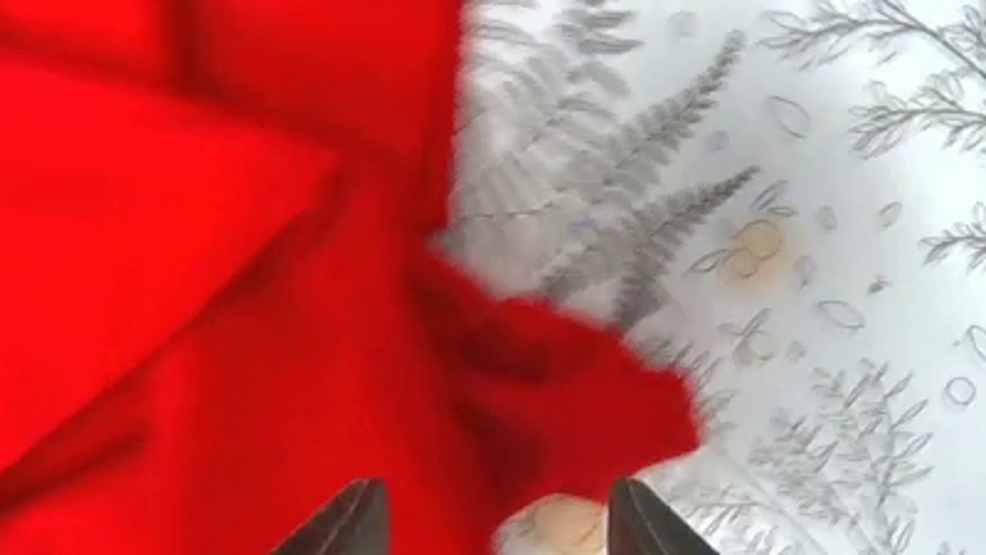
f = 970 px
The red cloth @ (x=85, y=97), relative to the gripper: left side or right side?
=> left
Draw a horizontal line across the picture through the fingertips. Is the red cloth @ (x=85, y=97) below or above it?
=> above
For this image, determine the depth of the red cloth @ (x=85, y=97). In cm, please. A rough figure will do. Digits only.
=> 19
